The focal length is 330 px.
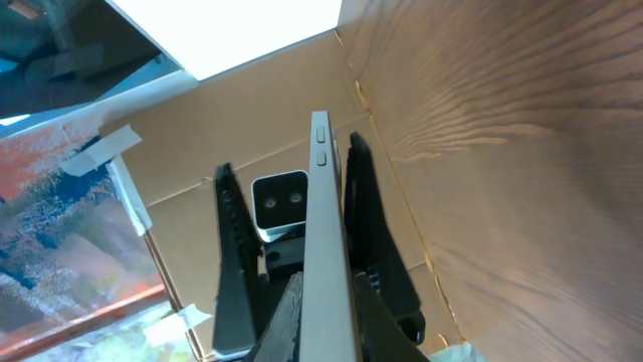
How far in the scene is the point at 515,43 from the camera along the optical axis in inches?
10.39

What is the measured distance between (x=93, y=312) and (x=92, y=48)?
60.5cm

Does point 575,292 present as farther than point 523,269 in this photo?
No

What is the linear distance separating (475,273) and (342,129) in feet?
1.347

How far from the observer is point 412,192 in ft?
2.302

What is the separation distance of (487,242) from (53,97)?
36.52 inches

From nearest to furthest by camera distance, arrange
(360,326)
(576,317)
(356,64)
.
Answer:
(360,326) < (576,317) < (356,64)

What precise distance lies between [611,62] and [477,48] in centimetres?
12.8

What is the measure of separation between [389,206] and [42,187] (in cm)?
79.9

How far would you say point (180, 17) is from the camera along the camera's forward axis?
0.536 metres

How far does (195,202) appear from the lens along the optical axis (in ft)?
2.463

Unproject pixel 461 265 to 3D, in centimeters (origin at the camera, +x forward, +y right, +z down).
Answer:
(58.6, 25.8, 15.6)

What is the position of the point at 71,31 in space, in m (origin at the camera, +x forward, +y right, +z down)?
(0.669, -0.512, -0.307)

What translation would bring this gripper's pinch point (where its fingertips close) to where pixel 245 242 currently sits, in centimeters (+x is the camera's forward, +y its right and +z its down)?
(6.0, -3.4, -0.5)

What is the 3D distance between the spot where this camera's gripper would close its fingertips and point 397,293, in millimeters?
50

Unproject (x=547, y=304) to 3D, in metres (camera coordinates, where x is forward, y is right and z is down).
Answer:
(0.369, 0.261, 0.142)

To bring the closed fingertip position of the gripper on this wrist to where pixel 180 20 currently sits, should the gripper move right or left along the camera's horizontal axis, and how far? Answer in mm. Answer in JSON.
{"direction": "left", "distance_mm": 231}

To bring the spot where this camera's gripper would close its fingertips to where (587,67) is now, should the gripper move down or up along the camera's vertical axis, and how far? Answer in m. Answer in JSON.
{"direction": "up", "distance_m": 0.109}

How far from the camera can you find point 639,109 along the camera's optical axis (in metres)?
0.194

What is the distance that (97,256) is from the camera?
29.21 inches

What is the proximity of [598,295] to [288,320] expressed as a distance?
1.124 feet

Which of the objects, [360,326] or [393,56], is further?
[393,56]

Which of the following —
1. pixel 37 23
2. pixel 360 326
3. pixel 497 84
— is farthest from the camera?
pixel 37 23

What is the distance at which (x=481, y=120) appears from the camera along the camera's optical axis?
1.154 feet

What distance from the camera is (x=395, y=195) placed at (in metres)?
0.771

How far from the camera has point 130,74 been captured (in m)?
0.741

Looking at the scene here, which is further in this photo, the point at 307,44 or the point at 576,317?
the point at 307,44
